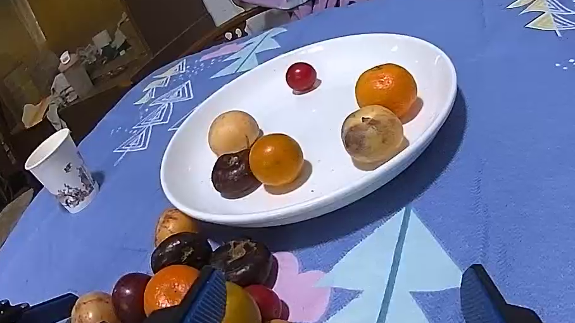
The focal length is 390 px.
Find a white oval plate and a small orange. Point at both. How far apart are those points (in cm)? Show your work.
White oval plate: at (312, 117), depth ≈ 35.1 cm
Small orange: at (390, 85), depth ≈ 28.2 cm
Offset across the image ≈ 6.4 cm
Depth offset = 35.1 − 28.2 = 6.9 cm
Distance = √(offset across the image² + depth offset²) = √(6.4² + 6.9²) = 9.4 cm
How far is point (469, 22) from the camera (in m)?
0.418
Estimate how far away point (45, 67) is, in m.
1.477
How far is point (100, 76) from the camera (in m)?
1.246
